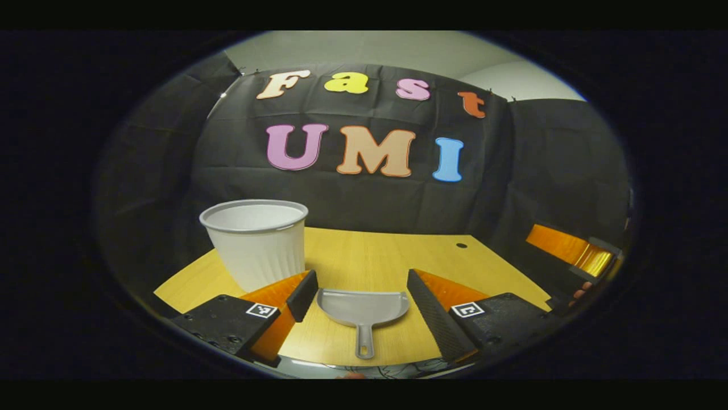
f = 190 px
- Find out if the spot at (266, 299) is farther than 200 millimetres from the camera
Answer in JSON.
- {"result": false}
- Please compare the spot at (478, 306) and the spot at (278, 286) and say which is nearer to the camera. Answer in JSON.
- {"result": "spot at (478, 306)"}
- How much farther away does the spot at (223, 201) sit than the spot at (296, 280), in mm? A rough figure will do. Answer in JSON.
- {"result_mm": 532}
